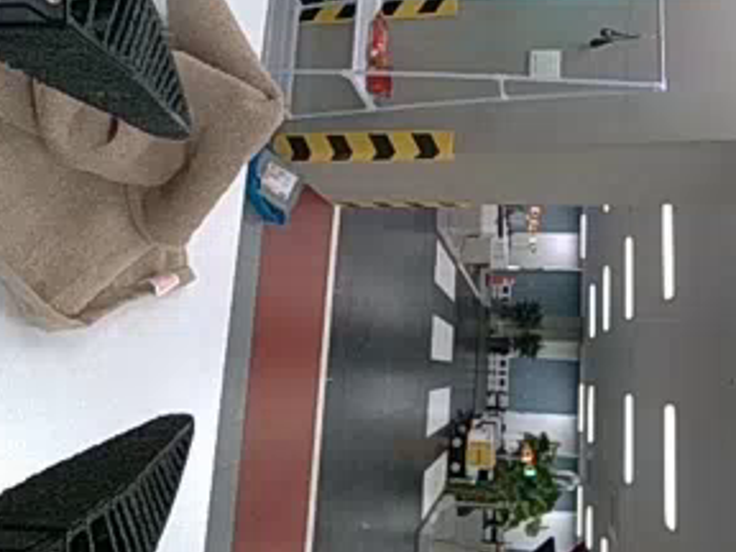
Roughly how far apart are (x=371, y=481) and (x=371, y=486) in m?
0.04

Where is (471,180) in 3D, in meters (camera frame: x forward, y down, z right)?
(2.579, -0.450, 0.490)

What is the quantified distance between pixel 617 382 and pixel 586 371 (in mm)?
3634

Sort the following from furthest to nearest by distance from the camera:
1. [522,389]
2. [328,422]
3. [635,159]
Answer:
[522,389] > [328,422] > [635,159]

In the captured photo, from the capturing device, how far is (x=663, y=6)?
2115 millimetres

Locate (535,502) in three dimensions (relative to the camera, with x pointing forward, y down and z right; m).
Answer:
(8.544, 3.567, 2.644)

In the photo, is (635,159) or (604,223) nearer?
(635,159)

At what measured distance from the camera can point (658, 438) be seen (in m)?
6.29

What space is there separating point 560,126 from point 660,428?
17.805 feet

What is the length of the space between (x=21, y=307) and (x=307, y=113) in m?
2.21

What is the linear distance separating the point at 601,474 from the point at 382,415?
7.18 m

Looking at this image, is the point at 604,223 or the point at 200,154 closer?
the point at 200,154

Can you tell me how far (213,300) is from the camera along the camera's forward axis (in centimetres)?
57.7

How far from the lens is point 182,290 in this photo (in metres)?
0.53

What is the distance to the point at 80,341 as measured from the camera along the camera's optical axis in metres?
0.41

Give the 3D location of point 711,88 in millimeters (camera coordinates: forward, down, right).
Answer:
(2009, -720, 1316)

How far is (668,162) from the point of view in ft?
7.20

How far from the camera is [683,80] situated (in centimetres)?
204.4

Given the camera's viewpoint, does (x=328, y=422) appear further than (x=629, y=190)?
Yes

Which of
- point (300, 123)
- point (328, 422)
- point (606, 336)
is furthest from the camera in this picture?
point (606, 336)

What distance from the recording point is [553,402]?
1315.0cm

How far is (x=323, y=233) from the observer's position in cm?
316.7

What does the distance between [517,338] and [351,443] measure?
1058.3 centimetres
